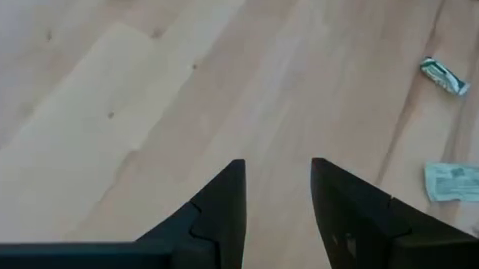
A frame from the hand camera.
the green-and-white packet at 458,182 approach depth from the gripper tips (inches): 6
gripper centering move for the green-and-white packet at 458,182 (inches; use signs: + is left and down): -7, 4
